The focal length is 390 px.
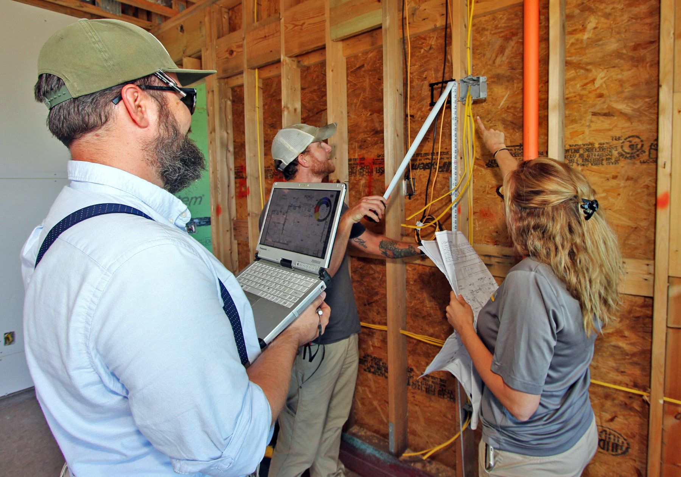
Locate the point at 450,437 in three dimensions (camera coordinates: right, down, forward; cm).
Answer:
(57, 103, 202)

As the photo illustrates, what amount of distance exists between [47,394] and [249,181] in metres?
2.22

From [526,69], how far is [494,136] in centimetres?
28

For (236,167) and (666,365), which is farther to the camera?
(236,167)

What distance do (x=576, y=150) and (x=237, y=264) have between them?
8.38ft

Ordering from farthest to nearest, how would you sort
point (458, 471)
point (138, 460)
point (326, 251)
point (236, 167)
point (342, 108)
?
point (236, 167) > point (342, 108) > point (458, 471) > point (326, 251) > point (138, 460)

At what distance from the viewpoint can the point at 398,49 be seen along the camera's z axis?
6.40 feet

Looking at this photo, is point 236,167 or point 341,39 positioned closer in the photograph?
point 341,39

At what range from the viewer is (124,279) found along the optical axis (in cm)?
59

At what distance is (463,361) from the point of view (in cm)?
146

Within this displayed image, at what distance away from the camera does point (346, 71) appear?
227 centimetres

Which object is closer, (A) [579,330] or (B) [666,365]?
(A) [579,330]

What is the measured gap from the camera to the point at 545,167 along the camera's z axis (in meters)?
1.11

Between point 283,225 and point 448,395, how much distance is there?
126 centimetres

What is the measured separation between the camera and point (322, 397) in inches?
77.7

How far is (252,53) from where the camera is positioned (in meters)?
2.69

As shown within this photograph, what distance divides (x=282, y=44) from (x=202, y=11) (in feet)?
3.57

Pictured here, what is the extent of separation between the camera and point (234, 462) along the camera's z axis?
0.65 metres

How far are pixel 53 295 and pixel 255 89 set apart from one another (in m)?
2.45

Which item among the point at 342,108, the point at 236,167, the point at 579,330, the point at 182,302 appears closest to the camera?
the point at 182,302

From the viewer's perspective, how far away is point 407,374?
2.18m

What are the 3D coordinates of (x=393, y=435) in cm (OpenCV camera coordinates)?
(29, 107, 211)

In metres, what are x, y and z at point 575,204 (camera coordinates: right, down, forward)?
(0.65, -0.09, 1.08)
